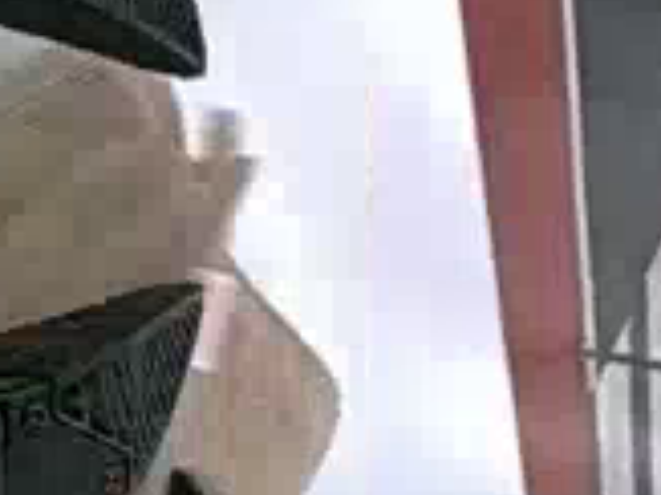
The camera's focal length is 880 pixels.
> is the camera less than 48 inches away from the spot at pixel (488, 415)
yes
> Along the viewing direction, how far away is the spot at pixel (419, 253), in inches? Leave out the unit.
20.5
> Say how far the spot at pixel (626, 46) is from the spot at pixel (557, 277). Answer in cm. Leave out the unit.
124.9
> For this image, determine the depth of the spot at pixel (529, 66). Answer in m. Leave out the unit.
2.809
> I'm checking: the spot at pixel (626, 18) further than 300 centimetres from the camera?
yes
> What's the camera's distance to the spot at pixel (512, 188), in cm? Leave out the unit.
282.3
